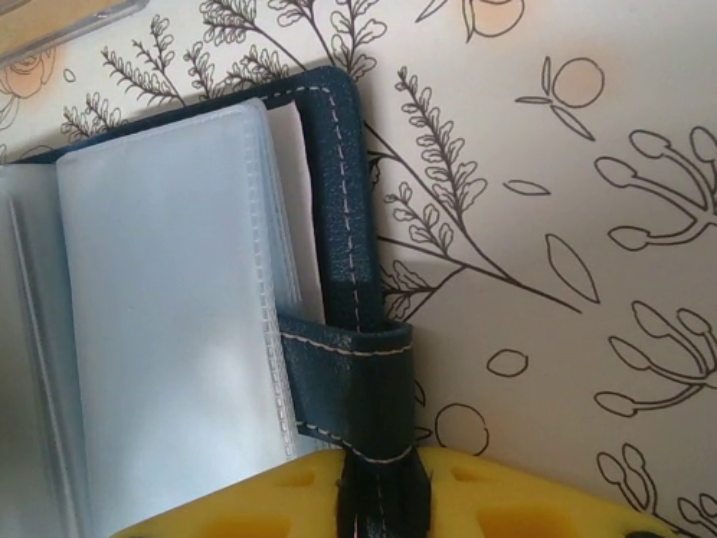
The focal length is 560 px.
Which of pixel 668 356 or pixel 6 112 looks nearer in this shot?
pixel 668 356

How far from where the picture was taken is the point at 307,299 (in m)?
0.094

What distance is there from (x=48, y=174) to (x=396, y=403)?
9.5 centimetres

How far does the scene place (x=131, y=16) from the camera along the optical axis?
0.120m

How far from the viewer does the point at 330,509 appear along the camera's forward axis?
0.072 metres

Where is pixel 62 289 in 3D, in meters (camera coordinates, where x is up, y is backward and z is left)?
(-0.005, -0.126, 0.066)

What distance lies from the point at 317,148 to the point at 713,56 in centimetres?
5.7

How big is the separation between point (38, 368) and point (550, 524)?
11.0cm

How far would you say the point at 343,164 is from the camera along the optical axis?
0.296 feet

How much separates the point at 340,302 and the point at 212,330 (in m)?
0.024

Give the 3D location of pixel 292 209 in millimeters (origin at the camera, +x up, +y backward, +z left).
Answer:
(10, -94, 11)

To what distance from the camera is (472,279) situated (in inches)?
3.39

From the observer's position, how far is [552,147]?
0.257 ft

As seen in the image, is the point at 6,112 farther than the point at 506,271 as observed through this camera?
Yes

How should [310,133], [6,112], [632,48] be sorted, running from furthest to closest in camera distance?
[6,112] → [310,133] → [632,48]

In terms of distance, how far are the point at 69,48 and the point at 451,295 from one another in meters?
0.108

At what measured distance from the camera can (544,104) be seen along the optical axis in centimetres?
7.8

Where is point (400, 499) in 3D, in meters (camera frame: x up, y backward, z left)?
(-0.037, -0.090, -0.007)

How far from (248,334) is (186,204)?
0.083 feet

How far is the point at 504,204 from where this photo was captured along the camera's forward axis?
0.083m

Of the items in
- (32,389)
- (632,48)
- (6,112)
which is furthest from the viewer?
(6,112)

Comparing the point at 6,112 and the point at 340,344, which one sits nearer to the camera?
the point at 340,344

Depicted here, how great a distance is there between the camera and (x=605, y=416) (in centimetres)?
7.8
